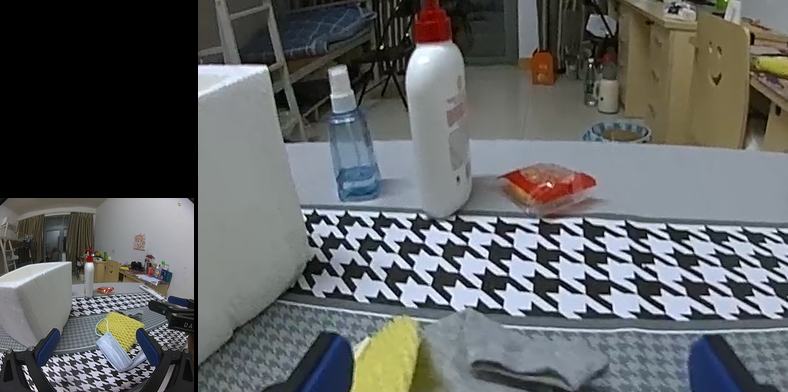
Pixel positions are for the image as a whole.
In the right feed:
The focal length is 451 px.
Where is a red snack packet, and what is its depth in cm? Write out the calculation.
Pixel: (549, 188)
Edges: (508, 196), (589, 176)
Span in the image = √((589 - 508)² + (196 - 176)²) = 83 px
True span ≈ 7.6 cm
Depth = focal length · true span / span in the image = 451 · 7.6 / 83 = 41.3 cm
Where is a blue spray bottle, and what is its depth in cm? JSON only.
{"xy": [353, 147], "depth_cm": 39.7}
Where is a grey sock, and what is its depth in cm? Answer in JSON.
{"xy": [512, 374], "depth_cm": 21.3}
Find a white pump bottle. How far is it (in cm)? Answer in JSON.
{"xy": [440, 125], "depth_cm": 34.5}
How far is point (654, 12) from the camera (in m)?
1.843
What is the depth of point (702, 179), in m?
0.439
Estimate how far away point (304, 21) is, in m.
3.010
